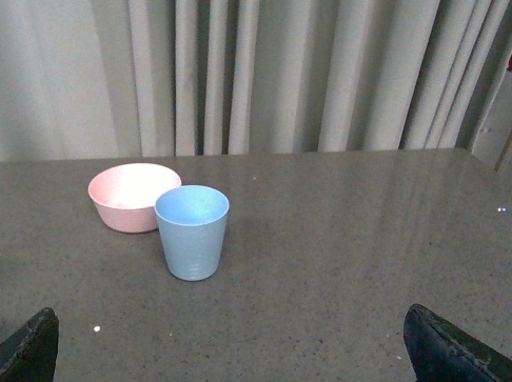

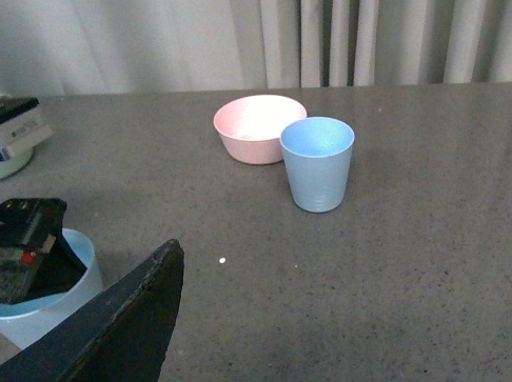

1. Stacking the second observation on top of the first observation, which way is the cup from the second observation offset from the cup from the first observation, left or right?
right
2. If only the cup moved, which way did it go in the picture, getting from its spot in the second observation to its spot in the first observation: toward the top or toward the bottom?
toward the bottom
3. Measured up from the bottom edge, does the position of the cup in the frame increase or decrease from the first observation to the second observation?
increase
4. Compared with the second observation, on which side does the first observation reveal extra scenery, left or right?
right
